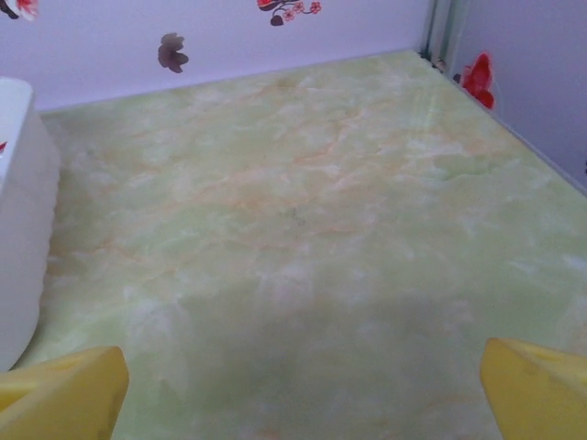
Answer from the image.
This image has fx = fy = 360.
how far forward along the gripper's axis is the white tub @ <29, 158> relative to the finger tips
14.6cm
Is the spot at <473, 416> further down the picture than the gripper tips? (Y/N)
Y
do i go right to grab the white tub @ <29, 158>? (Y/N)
N
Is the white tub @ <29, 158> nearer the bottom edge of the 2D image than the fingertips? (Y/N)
N
